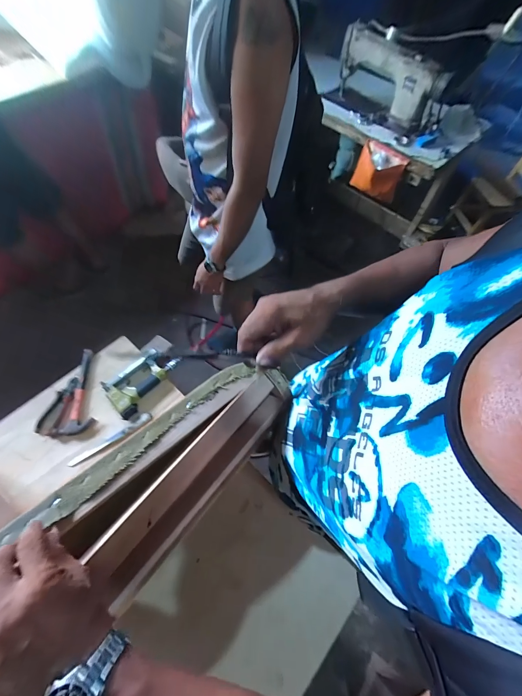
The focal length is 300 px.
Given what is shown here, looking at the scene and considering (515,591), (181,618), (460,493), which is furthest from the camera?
(181,618)

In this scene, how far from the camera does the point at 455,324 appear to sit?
23.3 cm

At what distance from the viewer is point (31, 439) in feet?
2.714

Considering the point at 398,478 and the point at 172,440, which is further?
the point at 172,440

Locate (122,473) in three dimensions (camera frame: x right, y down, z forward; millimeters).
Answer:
(-175, 158, 373)

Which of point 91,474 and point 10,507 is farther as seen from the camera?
point 10,507

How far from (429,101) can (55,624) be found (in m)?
1.687

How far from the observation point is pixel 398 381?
0.870 ft

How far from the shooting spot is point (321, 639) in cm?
70.0

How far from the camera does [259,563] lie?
2.400ft

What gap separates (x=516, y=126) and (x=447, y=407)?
241.7 centimetres

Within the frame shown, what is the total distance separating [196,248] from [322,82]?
0.900 metres

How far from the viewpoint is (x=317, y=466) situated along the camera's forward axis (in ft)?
1.118

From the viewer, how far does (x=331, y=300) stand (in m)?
0.352

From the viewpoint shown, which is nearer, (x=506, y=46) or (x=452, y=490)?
(x=452, y=490)

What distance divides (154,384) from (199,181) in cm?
58.1

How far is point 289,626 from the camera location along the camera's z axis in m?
0.715

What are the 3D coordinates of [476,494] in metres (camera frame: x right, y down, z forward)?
(0.127, 0.086, 0.174)

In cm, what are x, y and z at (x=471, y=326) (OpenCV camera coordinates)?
(15.5, -1.6, 21.8)

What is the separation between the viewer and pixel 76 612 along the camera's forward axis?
250 millimetres

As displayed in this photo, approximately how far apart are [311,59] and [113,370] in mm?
1290

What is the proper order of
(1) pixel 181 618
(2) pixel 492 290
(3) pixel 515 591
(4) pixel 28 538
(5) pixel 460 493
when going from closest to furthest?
(3) pixel 515 591
(5) pixel 460 493
(2) pixel 492 290
(4) pixel 28 538
(1) pixel 181 618

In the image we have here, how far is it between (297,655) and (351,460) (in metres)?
0.702
